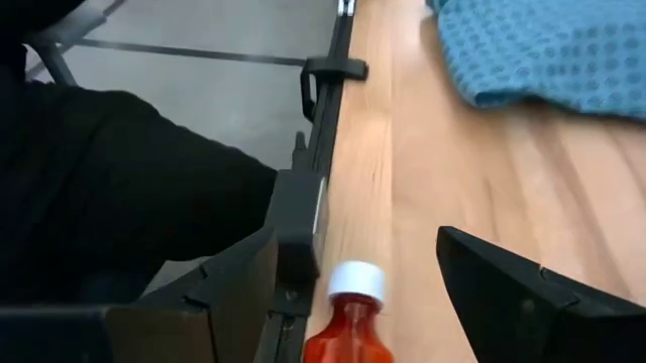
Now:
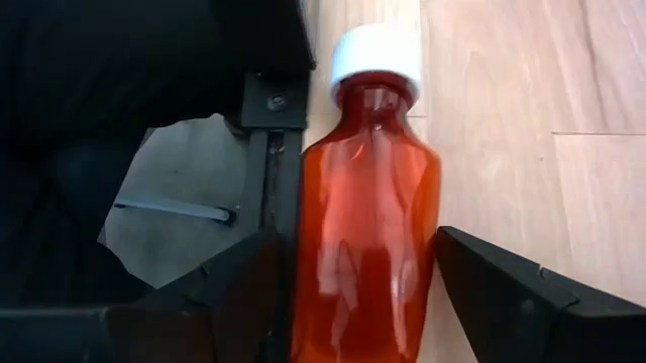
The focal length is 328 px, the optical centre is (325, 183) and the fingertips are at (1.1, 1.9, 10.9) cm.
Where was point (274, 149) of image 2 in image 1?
[285, 327]
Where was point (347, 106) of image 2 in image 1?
[340, 313]
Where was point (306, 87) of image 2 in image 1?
[312, 288]
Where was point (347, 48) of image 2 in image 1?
[341, 275]
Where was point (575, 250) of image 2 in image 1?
out of view
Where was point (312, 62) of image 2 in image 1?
[317, 273]
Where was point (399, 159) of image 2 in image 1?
[366, 356]
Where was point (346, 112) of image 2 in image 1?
[336, 315]
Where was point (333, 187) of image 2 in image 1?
out of view
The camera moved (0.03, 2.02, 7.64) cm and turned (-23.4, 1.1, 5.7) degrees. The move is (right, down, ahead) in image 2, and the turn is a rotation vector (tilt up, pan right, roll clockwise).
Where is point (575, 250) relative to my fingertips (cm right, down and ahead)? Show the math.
In image 1: out of view, so can't triangulate
Estimated depth ≈ 10.1 cm
Right of the camera = (x - centre x) * depth / focal length = (575 - 325) * 10.1 / 328 = 7.7 cm
Down from the camera = (y - centre y) * depth / focal length = (250 - 183) * 10.1 / 328 = 2.1 cm
Offset = (right, down, depth) - fingertips = (7.7, 2.1, 10.1) - (1.1, 1.9, 10.9) = (6.6, 0.2, -0.8) cm
Between the fingers? no
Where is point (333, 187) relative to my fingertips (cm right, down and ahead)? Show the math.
In image 1: out of view, so can't triangulate
Estimated depth ≈ 9.1 cm
Right of the camera = (x - centre x) * depth / focal length = (333 - 325) * 9.1 / 328 = 0.2 cm
Down from the camera = (y - centre y) * depth / focal length = (187 - 183) * 9.1 / 328 = 0.1 cm
Offset = (right, down, depth) - fingertips = (0.2, 0.1, 9.1) - (1.1, 1.9, 10.9) = (-0.9, -1.8, -1.8) cm
Between the fingers? no
